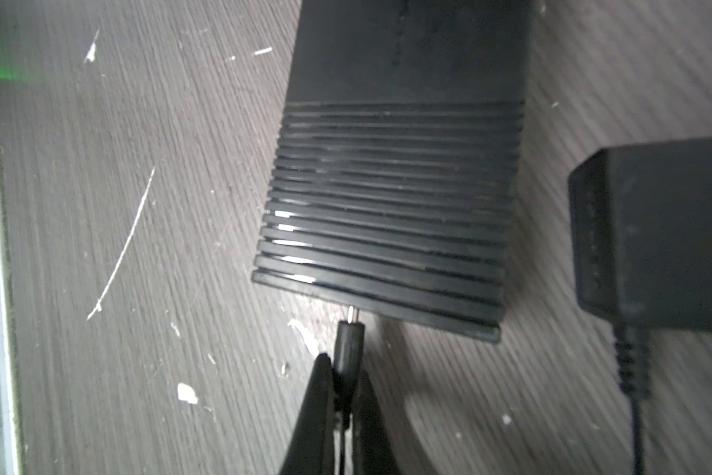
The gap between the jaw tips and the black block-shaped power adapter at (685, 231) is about 0.09 m.
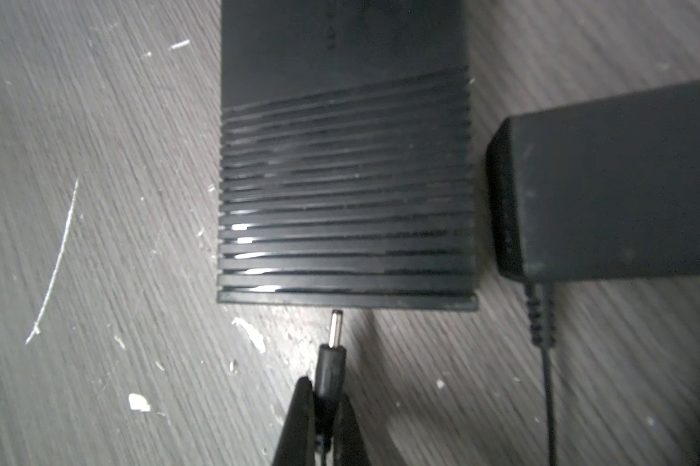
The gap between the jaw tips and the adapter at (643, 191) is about 0.09 m.
